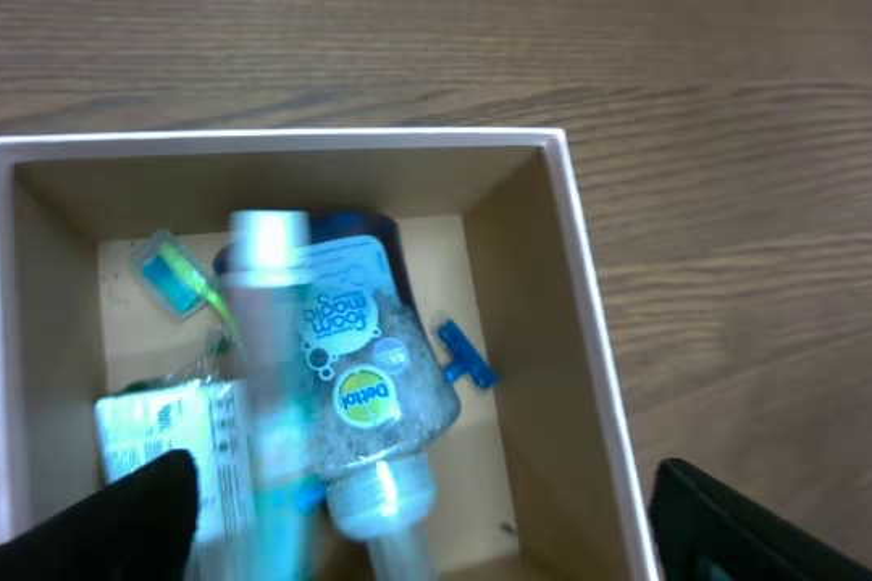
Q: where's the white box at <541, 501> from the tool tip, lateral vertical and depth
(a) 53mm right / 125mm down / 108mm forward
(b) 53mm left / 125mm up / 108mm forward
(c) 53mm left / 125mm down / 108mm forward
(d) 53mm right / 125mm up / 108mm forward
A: a
